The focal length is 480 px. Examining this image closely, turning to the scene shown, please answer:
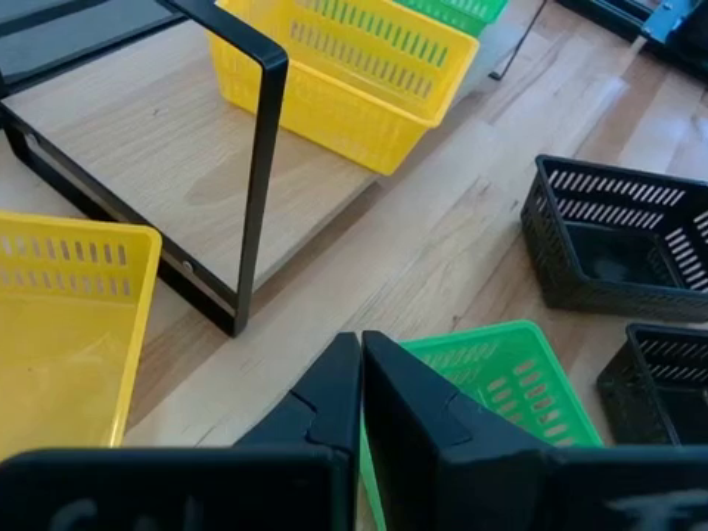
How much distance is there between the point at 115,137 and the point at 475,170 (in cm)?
28.6

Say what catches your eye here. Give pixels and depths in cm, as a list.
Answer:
- green basket [503,385]: 28.3 cm

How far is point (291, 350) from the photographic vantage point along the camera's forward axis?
281 millimetres

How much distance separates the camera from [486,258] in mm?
365

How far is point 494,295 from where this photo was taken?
0.347 meters

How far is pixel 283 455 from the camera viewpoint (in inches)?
1.37

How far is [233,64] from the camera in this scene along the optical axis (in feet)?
0.990

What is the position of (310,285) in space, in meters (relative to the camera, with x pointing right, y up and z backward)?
(-0.029, -0.013, -0.310)

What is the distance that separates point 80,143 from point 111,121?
0.026 metres

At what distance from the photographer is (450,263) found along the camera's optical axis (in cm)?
35.3

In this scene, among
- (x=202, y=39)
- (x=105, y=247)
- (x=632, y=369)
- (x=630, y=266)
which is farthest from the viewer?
(x=630, y=266)

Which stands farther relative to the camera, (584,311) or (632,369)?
(584,311)

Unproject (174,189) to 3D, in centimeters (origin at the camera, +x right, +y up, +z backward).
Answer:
(-10.4, 4.4, -27.0)

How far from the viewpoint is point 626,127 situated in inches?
20.67

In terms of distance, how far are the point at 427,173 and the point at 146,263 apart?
0.797 ft

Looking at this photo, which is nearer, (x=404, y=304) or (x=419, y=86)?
(x=404, y=304)

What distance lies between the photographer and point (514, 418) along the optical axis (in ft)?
0.910

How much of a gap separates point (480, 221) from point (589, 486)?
36.2 cm
